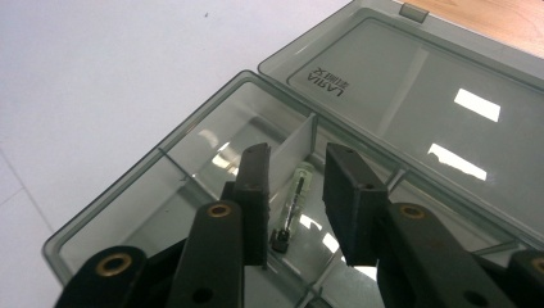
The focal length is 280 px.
Q1. closer one? the surface at (375,46) / the surface at (280,185)
A1. the surface at (280,185)

Q2. If I'm looking through this camera, how far away is the lid located at (416,96) in cm? A rough figure will do.
A2. 19 centimeters

Q3. What is the depth value of the surface at (439,189) in cm? A rough figure will do.
A3. 12 centimeters

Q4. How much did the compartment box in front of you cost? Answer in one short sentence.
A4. I can't tell its price from the photo.

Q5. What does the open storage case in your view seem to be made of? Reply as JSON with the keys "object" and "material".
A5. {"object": "storage case", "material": "translucent plastic"}

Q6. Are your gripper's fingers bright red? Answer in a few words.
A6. No, they're black.

Q7. Estimate the distance from the camera to the divider located at (291,150). I need it in cm. A rough figure will do.
A7. 14 centimeters

